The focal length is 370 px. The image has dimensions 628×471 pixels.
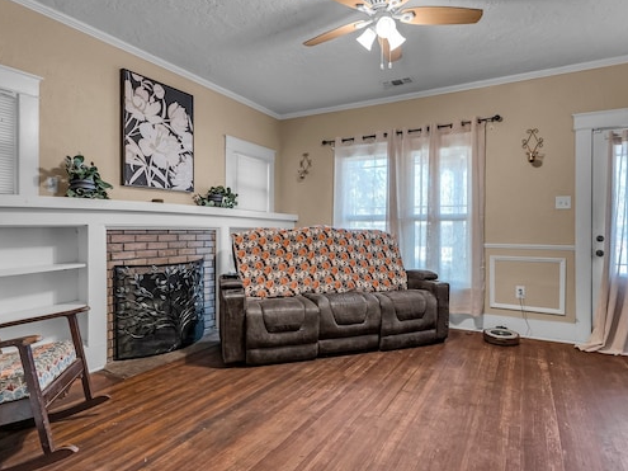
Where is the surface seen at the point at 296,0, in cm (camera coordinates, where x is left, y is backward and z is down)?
(11, -241, -154)

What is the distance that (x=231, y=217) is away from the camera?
151 inches

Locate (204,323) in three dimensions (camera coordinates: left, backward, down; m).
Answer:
(1.06, -3.62, 0.85)

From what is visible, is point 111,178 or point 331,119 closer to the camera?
point 111,178

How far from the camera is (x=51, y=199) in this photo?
2.38m

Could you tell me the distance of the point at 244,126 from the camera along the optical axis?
4318 millimetres

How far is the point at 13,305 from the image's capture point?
8.19 feet

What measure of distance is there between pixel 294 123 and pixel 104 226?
2.79 meters

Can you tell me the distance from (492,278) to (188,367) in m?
2.92

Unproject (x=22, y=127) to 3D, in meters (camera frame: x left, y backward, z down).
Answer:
(1.91, -2.48, -0.71)

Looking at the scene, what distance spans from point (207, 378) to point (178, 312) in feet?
2.82

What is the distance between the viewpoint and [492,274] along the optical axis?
3.62m

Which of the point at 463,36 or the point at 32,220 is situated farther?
the point at 463,36

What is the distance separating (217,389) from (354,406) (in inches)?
35.3

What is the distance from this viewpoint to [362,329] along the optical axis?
9.94ft

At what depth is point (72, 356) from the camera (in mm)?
1966

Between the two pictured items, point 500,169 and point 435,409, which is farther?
point 500,169

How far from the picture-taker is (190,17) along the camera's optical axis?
8.66ft

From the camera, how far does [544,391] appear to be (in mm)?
2291

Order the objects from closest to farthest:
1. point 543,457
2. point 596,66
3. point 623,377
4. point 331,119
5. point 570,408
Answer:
point 543,457 → point 570,408 → point 623,377 → point 596,66 → point 331,119

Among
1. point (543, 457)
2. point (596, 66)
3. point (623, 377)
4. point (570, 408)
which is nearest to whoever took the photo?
point (543, 457)

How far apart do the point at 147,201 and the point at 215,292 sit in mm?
1116

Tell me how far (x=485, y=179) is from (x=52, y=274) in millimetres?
3825
